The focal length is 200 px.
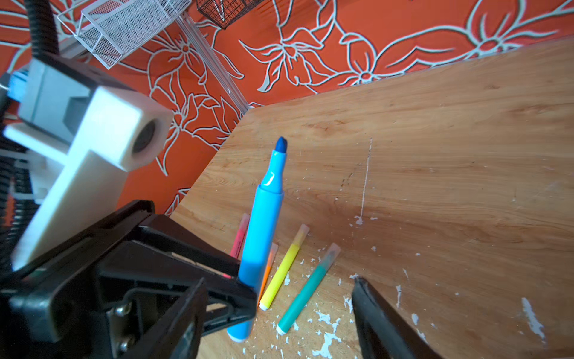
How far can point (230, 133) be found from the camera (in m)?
0.85

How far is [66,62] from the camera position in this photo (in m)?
0.10

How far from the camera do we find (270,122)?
0.67m

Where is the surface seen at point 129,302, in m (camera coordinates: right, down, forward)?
(-0.084, 0.066, 0.112)

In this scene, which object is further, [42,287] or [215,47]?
[215,47]

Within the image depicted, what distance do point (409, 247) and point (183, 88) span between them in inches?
29.82

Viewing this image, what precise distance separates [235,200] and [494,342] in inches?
17.91

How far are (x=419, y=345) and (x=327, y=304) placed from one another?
23.4 centimetres

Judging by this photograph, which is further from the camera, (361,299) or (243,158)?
(243,158)

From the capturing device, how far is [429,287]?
0.735 ft

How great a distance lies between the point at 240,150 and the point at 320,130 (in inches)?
10.98

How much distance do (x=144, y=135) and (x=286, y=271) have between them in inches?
11.04

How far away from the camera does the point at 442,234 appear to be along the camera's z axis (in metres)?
0.25

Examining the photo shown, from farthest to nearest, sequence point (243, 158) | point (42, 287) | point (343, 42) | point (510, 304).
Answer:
1. point (243, 158)
2. point (343, 42)
3. point (510, 304)
4. point (42, 287)

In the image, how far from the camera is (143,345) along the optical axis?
6.0cm

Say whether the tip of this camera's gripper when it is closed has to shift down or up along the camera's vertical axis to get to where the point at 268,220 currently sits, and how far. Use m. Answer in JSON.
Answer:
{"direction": "up", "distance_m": 0.024}

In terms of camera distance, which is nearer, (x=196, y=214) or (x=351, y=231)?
(x=351, y=231)

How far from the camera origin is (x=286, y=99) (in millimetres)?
746

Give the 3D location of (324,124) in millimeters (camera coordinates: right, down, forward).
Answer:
(110, -119, 510)

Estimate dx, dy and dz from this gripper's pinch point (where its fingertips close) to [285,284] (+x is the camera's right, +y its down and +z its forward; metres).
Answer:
(0.006, 0.108, 0.216)

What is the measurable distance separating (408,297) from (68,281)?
29.0 cm

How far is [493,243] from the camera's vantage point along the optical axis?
220 mm

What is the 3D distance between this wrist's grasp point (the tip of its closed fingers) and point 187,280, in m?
0.06

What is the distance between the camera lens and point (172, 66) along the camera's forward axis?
666 mm

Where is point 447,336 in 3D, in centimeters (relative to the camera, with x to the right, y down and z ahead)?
(16.3, 14.7, 19.6)

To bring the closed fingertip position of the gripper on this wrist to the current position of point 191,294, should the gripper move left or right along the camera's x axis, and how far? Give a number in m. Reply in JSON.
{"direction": "left", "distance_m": 0.037}

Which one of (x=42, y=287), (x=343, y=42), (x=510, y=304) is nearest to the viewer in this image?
(x=42, y=287)
